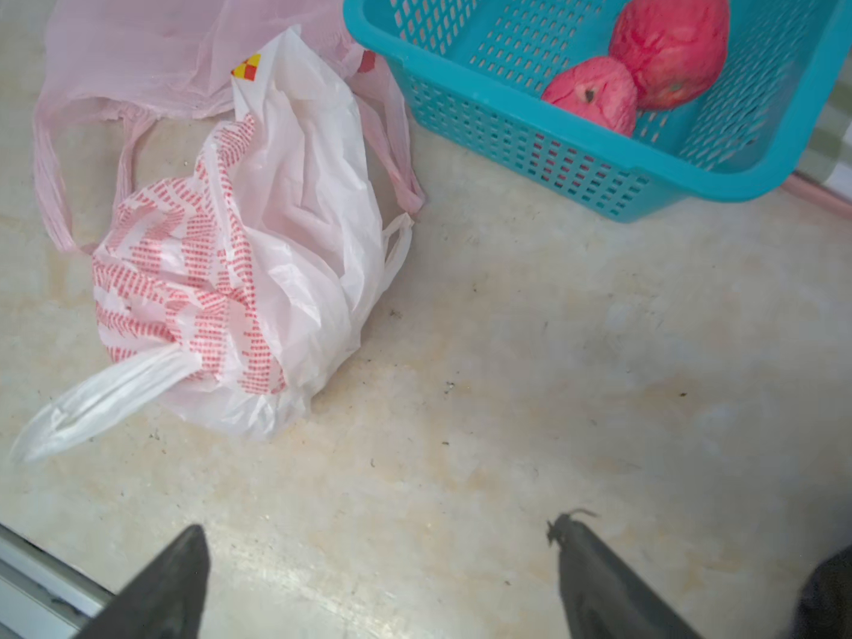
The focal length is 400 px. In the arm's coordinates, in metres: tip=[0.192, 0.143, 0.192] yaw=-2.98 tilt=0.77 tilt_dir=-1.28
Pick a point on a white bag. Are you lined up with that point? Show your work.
White bag: pixel (292, 229)
Where the gripper would land if lowered straight down: (424, 467)
Gap right in the picture ≈ -0.065 m
Gap up in the picture ≈ 0.118 m
Picture right, in the arm's axes = (cos(yaw), sin(yaw)) = (cos(-2.98), sin(-2.98)) = (-0.987, -0.161)
Picture up, in the arm's axes = (-sin(yaw), cos(yaw)) = (0.161, -0.987)
Move = gap right · picture right + gap up · picture up = -0.065 · (-0.987, -0.161) + 0.118 · (0.161, -0.987) = (0.083, -0.106) m
Target = tip + move = (0.192, 0.143) + (0.083, -0.106) = (0.275, 0.037) m
Length of the move = √(0.083² + (-0.106)²) = 0.135 m
Lined up (within 0.02 m)? 0.135 ≥ 0.02, so no
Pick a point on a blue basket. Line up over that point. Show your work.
Blue basket: pixel (716, 190)
Where the gripper would land if lowered straight down: (424, 467)
Gap right in the picture ≈ 0.145 m
Gap up in the picture ≈ 0.122 m
Picture right, in the arm's axes = (cos(yaw), sin(yaw)) = (cos(-2.98), sin(-2.98)) = (-0.987, -0.161)
Picture up, in the arm's axes = (-sin(yaw), cos(yaw)) = (0.161, -0.987)
Move = gap right · picture right + gap up · picture up = 0.145 · (-0.987, -0.161) + 0.122 · (0.161, -0.987) = (-0.123, -0.144) m
Target = tip + move = (0.192, 0.143) + (-0.123, -0.144) = (0.069, -0.001) m
Length of the move = √((-0.123)² + (-0.144)²) = 0.189 m
Lined up before the move (within 0.02 m)? 0.189 ≥ 0.02, so no
